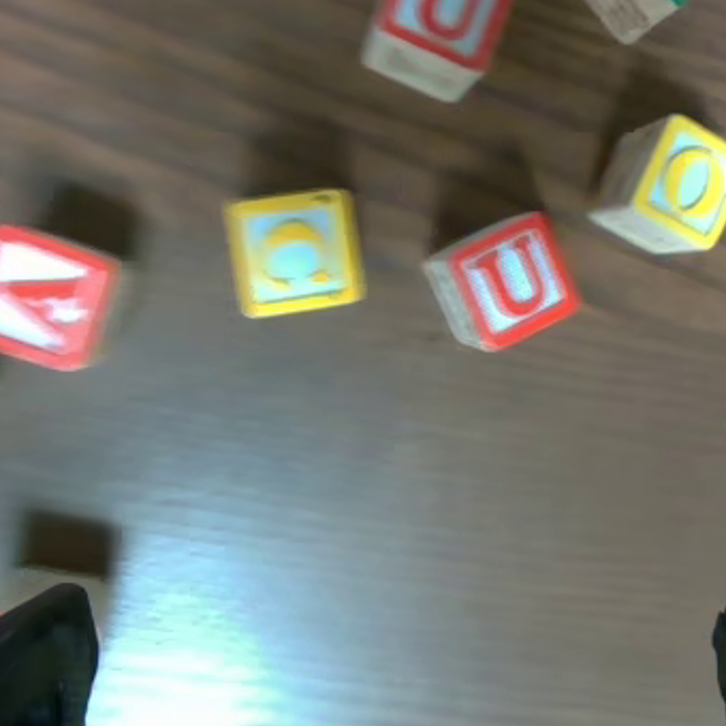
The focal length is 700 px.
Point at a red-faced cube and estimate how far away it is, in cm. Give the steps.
Pixel: (507, 293)
Endpoints: (481, 233), (527, 337)
Apparent size = √((527 - 481)² + (337 - 233)²) = 114 px
True size ≈ 3.1 cm
Distance = focal length · true size / apparent size = 700 · 3.1 / 114 = 19.0 cm
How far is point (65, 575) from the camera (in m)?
0.21
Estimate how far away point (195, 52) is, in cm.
19.6
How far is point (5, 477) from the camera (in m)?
0.20
